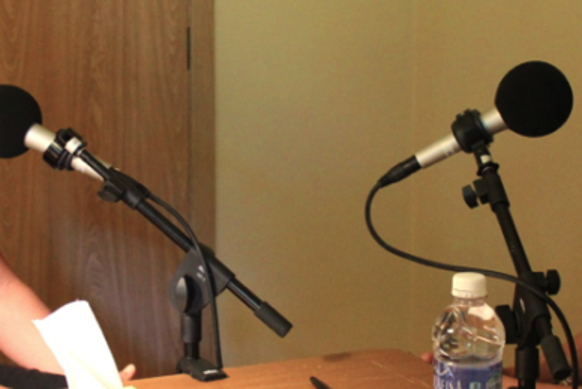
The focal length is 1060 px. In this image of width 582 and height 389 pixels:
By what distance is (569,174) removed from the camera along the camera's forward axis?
258 centimetres

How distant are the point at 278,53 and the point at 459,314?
2002 mm

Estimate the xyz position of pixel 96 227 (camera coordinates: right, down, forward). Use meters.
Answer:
(-0.53, 0.09, 2.86)

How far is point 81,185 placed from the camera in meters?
2.83

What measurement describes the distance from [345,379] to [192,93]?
162 cm

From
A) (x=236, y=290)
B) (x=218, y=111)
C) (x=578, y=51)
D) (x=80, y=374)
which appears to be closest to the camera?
(x=80, y=374)

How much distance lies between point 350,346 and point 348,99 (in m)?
0.75

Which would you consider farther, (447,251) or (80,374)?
(447,251)

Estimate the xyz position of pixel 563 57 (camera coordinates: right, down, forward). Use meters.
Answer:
(0.66, -0.33, 2.56)

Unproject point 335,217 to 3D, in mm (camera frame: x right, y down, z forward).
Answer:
(131, 66, 3156)

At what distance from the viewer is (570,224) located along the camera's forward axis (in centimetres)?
259

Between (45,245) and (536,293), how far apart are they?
1855mm

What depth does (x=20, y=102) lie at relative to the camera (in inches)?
56.9

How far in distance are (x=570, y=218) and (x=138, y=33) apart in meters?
1.23

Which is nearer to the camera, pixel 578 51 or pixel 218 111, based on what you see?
pixel 578 51

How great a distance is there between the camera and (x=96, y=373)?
1.05 meters

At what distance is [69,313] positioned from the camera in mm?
1064

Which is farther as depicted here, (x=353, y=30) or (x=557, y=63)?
(x=353, y=30)

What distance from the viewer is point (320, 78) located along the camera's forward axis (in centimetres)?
310

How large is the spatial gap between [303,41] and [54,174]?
2.67 feet

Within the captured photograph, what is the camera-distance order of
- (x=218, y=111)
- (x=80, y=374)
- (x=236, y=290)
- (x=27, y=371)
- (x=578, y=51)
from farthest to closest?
(x=218, y=111), (x=578, y=51), (x=27, y=371), (x=236, y=290), (x=80, y=374)

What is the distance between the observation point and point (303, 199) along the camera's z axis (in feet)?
10.2

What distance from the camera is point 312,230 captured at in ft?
10.3
